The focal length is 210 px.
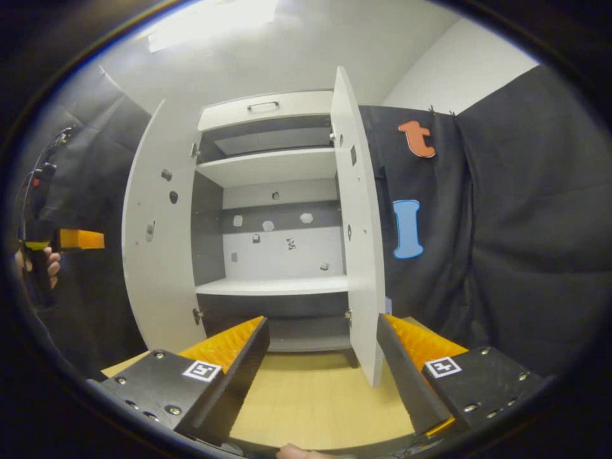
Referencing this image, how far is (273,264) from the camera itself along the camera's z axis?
82.5cm

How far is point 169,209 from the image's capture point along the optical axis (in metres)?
0.445

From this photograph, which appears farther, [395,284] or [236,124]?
[395,284]

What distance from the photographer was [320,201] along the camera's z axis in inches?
32.29

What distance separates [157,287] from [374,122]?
1180mm

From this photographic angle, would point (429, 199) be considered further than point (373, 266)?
Yes

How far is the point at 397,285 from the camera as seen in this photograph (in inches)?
34.15

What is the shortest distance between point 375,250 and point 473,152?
993 millimetres

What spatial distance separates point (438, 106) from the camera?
97.2 centimetres

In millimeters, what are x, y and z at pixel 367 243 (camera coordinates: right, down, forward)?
(95, 25, 306)

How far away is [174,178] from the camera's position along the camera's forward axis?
46.4cm

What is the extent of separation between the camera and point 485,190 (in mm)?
672

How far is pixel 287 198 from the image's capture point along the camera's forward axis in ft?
2.735

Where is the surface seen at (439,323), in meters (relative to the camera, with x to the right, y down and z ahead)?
(0.725, 0.589, 0.838)

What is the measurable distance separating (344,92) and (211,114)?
0.516 m

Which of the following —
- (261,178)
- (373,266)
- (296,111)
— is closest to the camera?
(373,266)

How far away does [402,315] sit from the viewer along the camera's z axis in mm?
866

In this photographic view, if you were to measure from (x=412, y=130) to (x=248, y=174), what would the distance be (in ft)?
2.783

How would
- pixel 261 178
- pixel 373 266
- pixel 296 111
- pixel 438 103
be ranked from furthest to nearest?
pixel 438 103
pixel 261 178
pixel 296 111
pixel 373 266

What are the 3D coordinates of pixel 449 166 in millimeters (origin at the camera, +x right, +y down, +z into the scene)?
(703, -362, 788)

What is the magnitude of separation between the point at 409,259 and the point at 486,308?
53.6cm

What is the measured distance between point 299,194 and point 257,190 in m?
0.185

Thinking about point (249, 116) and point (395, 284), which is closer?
point (249, 116)
